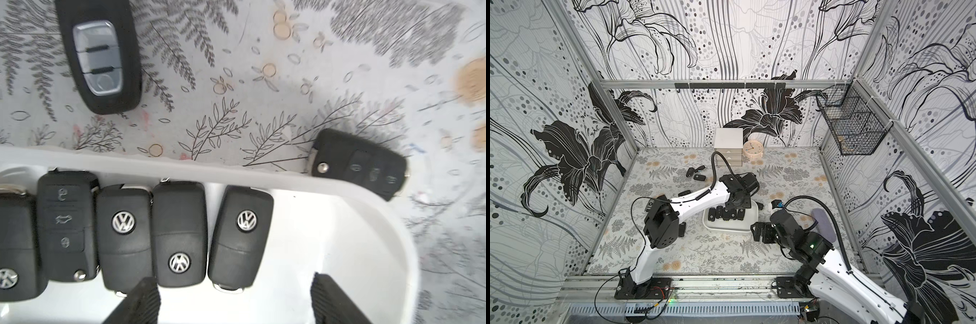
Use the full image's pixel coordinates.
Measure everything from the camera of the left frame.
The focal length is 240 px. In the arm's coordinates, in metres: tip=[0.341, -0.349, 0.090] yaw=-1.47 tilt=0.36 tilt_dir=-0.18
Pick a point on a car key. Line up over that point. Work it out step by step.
Car key: pixel (241, 237)
Going straight down, the gripper lands at: (222, 224)
Gap right in the image: about 0.011 m
Gap up in the image: about -0.007 m
Image right, in the arm's axes = (cos(yaw), sin(yaw)) = (cos(-1.47), sin(-1.47)) = (0.101, -0.995)
Image up, in the arm's axes = (-sin(yaw), cos(yaw)) = (0.995, 0.101)
Move = gap right * image right + gap up * image up = 0.011 * (0.101, -0.995) + (-0.007) * (0.995, 0.101) = (-0.006, -0.012) m
Target = tip + move = (0.341, -0.349) + (-0.006, -0.012) = (0.335, -0.361) m
Length of the move = sqrt((-0.006)^2 + (-0.012)^2) = 0.013 m
Lined up before the move (within 0.02 m)? 0.013 < 0.02, so yes
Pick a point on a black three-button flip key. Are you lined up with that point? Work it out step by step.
Black three-button flip key: pixel (358, 164)
Going straight down, the gripper lands at: (222, 224)
Gap right in the image: about 0.085 m
Gap up in the image: about 0.034 m
Image right, in the arm's axes = (cos(yaw), sin(yaw)) = (cos(-1.47), sin(-1.47)) = (0.101, -0.995)
Image up, in the arm's axes = (-sin(yaw), cos(yaw)) = (0.995, 0.101)
Move = gap right * image right + gap up * image up = 0.085 * (0.101, -0.995) + 0.034 * (0.995, 0.101) = (0.042, -0.081) m
Target = tip + move = (0.341, -0.349) + (0.042, -0.081) = (0.383, -0.430) m
Length of the move = sqrt(0.042^2 + (-0.081)^2) = 0.091 m
Lined up (within 0.02 m)? 0.091 >= 0.02, so no
